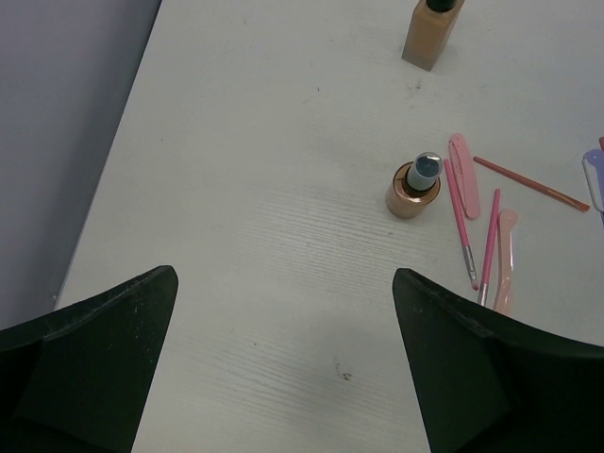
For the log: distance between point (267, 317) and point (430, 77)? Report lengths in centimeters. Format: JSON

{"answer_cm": 27.1}

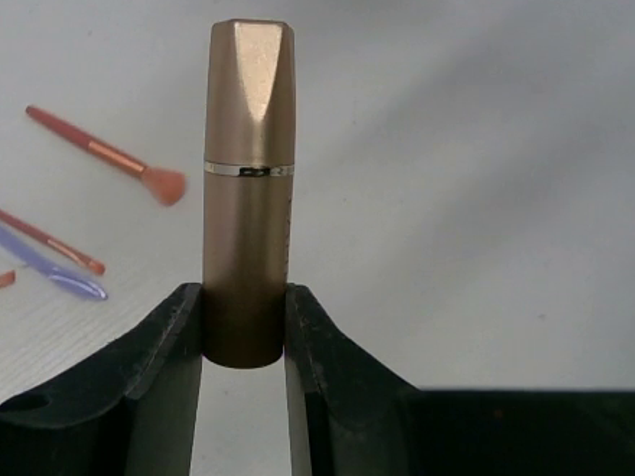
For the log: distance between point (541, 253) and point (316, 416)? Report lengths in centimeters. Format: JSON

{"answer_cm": 40.2}

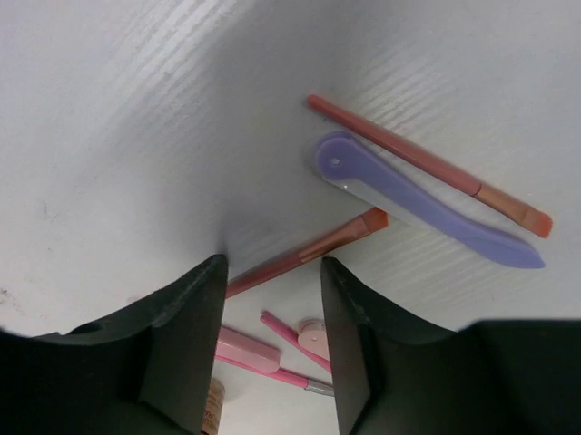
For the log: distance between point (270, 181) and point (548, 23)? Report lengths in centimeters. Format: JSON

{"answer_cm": 9.3}

